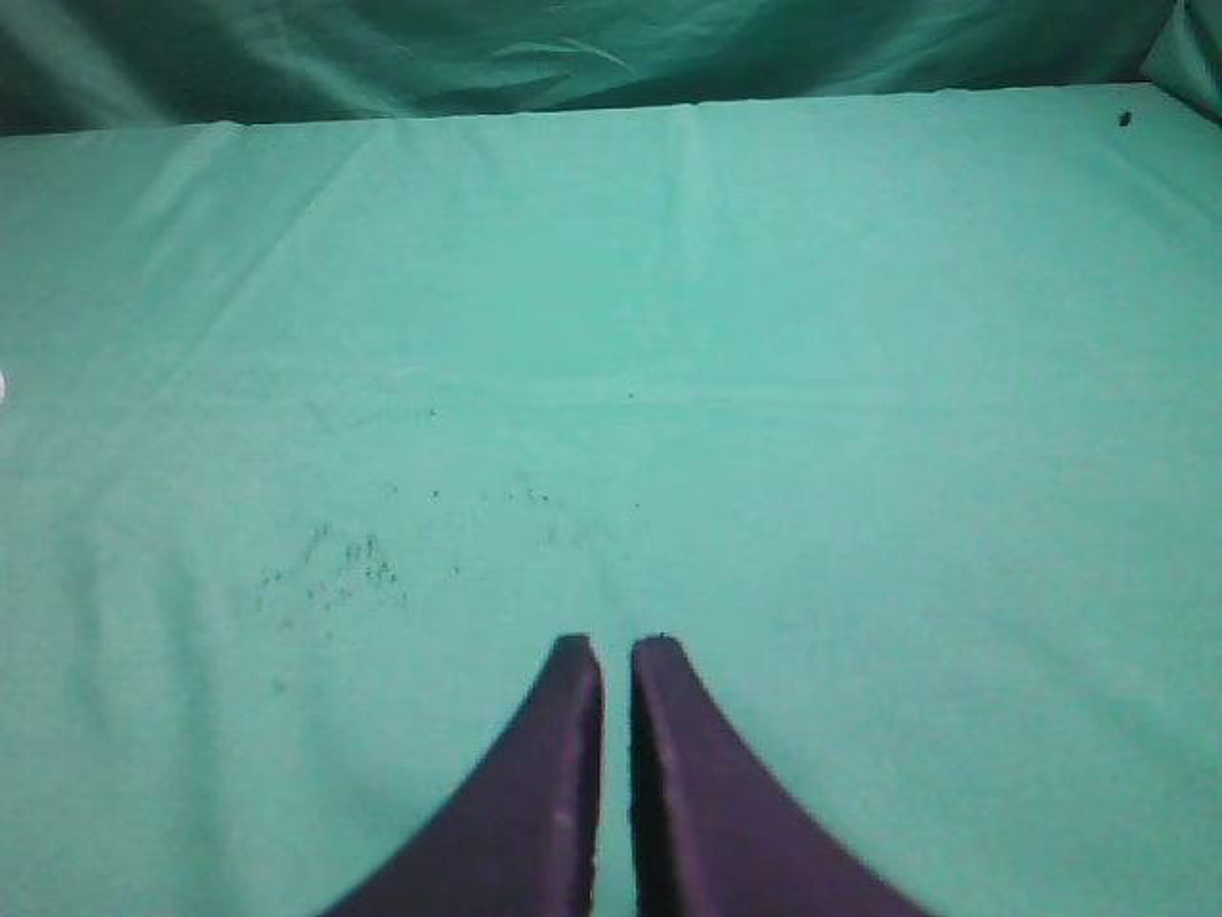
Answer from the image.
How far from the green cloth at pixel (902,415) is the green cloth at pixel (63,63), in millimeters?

I'd say 710 millimeters.

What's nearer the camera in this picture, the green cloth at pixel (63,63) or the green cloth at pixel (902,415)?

Should be the green cloth at pixel (902,415).

